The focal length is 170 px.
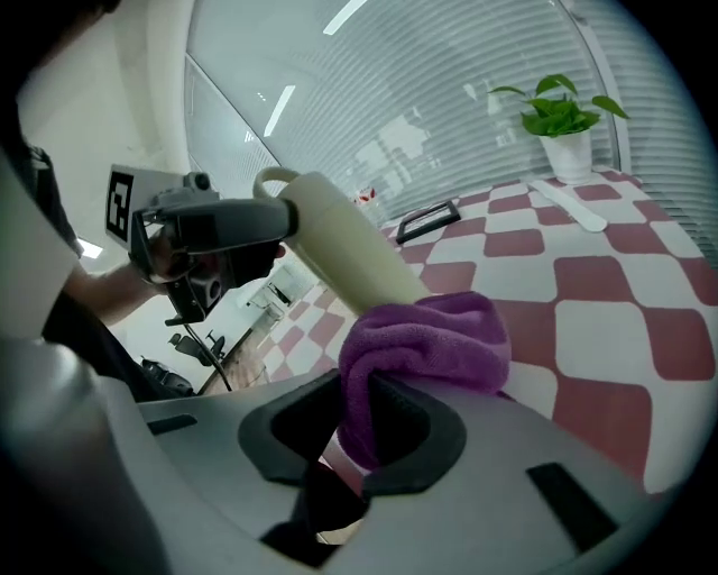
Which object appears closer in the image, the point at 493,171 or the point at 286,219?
the point at 286,219

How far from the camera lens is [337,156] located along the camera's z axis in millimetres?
546

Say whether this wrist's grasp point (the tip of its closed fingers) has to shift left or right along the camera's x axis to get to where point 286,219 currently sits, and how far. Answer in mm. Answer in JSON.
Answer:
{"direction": "left", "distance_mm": 33}

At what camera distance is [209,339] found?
94.09 inches

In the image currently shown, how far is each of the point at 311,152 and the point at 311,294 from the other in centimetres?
57.8

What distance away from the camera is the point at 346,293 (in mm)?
111

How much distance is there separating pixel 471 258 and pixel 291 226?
0.236 meters

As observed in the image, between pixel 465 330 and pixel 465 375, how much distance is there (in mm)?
29

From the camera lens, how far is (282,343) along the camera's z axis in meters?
0.362

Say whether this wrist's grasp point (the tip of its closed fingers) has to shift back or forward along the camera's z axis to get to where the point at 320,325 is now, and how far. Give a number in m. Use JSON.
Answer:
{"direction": "forward", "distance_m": 0.220}

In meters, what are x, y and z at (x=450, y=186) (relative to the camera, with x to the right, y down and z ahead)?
(0.280, -0.288, 0.427)

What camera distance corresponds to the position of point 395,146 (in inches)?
16.77

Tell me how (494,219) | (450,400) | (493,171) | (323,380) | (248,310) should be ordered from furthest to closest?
(248,310) > (493,171) > (494,219) > (323,380) > (450,400)

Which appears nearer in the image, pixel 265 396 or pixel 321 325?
pixel 265 396

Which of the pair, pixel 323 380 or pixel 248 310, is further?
pixel 248 310

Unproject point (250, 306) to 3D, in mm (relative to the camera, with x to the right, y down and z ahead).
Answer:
(-1975, 421, 2853)

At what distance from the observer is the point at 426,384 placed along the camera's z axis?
0.245 ft

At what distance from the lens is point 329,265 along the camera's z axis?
4.11 inches

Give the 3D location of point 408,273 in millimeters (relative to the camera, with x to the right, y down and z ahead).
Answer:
(36, -7, 113)

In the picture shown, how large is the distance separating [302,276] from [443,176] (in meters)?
1.450

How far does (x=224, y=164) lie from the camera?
903 millimetres

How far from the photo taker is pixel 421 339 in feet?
0.291

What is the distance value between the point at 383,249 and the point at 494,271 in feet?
0.547

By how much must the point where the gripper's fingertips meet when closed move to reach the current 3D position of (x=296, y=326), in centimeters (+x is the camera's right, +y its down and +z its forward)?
(-13.5, 4.9, 27.7)

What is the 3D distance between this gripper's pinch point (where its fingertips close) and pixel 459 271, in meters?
0.196

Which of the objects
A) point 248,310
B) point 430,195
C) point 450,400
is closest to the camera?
point 450,400

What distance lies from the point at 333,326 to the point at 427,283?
175mm
